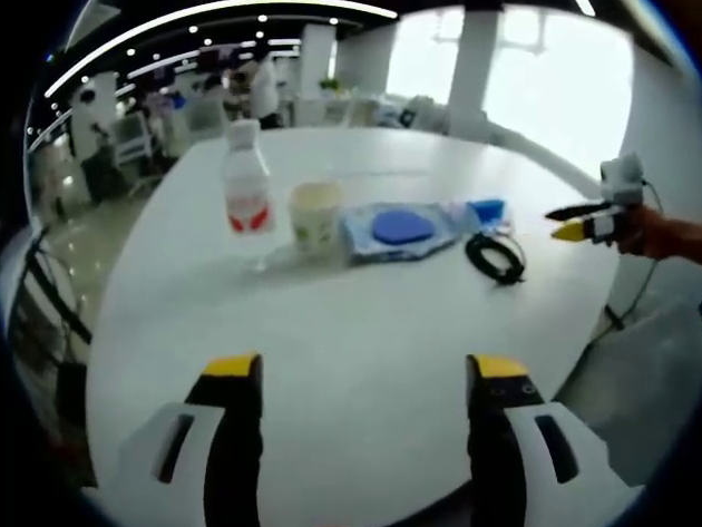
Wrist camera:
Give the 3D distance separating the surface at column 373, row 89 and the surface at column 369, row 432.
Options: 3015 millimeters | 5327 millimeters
5327 millimeters
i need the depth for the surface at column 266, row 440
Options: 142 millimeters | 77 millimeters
142 millimeters
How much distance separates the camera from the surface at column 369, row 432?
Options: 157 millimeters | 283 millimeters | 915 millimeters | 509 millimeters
157 millimeters
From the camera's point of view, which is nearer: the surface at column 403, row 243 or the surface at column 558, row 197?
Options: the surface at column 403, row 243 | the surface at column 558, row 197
the surface at column 403, row 243
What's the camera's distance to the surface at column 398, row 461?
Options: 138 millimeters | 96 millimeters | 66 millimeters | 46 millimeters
138 millimeters
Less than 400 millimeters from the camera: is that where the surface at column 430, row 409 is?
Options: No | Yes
Yes
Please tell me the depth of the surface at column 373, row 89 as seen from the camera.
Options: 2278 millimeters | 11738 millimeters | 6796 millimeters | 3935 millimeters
3935 millimeters
